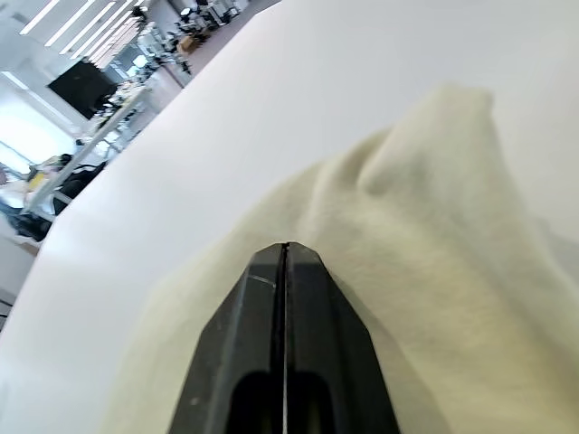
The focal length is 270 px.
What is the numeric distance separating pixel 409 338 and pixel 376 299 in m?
0.01

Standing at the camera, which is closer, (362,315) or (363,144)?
(362,315)

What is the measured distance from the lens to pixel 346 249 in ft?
0.31

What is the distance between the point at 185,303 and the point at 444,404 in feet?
0.32

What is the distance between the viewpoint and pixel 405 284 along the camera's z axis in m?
0.08

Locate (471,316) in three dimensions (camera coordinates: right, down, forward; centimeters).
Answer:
(4.7, 2.1, 7.0)

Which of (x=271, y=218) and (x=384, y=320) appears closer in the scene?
(x=384, y=320)

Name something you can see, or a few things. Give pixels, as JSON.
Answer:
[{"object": "cloth", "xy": [433, 226]}]

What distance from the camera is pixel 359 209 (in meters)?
0.10

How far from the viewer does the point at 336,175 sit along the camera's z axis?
11.1cm

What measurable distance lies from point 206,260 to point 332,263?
62 millimetres

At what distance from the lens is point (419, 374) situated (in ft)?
0.23

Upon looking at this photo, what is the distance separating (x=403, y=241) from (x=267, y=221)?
58mm

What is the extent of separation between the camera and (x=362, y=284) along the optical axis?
0.279 ft

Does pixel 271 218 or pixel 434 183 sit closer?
pixel 434 183

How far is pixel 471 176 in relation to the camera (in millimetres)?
80

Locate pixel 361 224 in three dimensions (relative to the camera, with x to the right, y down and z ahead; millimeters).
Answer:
(25, -3, 94)

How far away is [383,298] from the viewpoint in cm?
8.0
